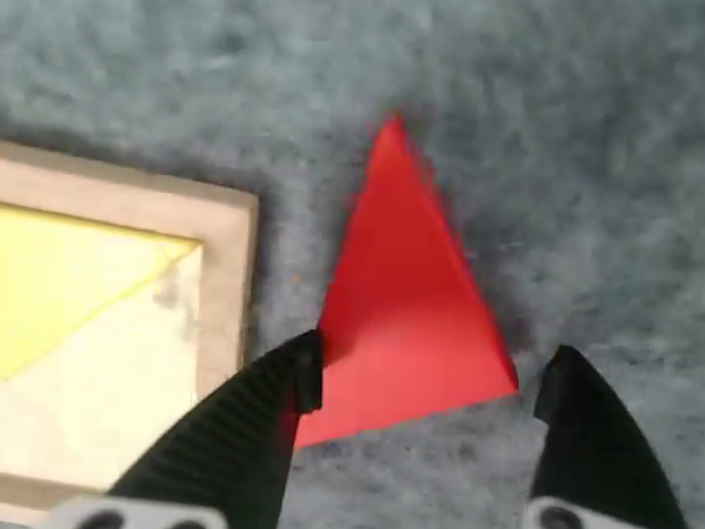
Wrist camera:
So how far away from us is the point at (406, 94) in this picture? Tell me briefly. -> In camera coordinates, the point at (406, 94) has a depth of 9.0 cm.
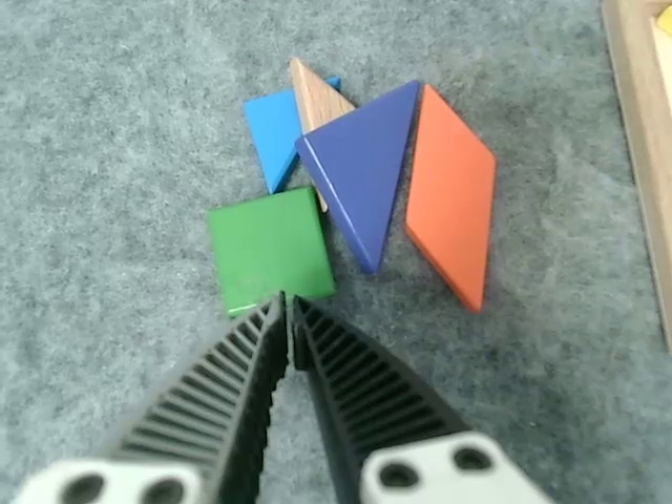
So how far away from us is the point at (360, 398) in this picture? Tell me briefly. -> In camera coordinates, the point at (360, 398) has a depth of 9.1 cm.
